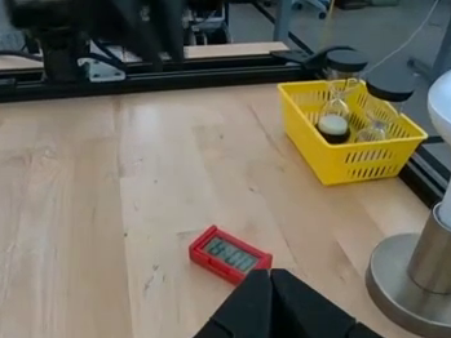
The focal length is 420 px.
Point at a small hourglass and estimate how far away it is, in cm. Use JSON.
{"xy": [346, 62], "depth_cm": 45.5}
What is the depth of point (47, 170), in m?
0.450
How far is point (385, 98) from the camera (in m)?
0.446
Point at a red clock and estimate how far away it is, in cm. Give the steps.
Location: (222, 254)
Endpoints: (220, 275), (239, 239)
Apparent size = √((239 − 220)² + (275 − 239)²) = 41 px
Real size ≈ 3.5 cm
Distance = focal length × real size / apparent size = 420 × 3.5 / 41 = 35.9 cm
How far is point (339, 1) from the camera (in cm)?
382.2
